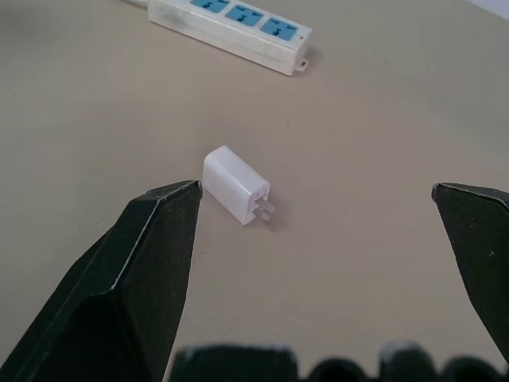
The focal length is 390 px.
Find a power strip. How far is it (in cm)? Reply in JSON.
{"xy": [194, 11], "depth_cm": 35.2}
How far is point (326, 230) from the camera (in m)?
0.256
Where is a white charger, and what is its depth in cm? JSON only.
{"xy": [229, 179], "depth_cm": 23.3}
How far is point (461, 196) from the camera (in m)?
0.088
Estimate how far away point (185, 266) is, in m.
0.090
